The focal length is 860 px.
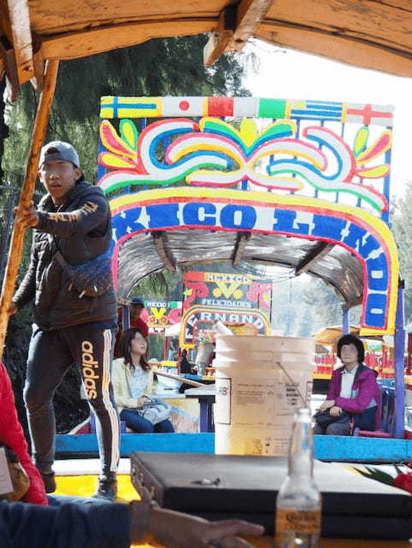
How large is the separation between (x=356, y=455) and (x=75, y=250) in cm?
421

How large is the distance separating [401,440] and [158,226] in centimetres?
356

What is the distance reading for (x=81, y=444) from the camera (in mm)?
8141

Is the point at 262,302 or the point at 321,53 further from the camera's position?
the point at 262,302

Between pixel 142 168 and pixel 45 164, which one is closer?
pixel 45 164

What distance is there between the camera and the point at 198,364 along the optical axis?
77.7 feet

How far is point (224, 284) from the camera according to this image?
1417 inches

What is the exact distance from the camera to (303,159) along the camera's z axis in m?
10.0

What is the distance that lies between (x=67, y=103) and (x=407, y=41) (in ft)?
32.5

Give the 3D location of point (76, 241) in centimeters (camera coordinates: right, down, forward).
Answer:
(-81, -20, 536)

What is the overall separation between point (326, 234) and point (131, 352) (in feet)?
9.26

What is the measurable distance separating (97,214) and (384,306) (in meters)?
5.28

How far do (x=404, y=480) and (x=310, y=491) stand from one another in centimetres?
112

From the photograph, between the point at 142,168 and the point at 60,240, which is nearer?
the point at 60,240

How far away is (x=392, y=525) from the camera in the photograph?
183 cm

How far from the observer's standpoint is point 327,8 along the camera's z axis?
13.5 ft

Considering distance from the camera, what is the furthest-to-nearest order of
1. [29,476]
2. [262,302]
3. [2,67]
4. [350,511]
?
[262,302] > [2,67] > [29,476] > [350,511]

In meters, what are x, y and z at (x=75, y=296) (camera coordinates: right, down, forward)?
(-0.81, 0.14, 5.29)

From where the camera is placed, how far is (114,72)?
13.9m

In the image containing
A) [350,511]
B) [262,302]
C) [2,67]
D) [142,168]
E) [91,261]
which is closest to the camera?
[350,511]

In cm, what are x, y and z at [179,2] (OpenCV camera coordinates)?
(-13, -131, 416)

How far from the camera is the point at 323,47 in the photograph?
15.3 feet

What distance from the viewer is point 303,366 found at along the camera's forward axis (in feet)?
9.16
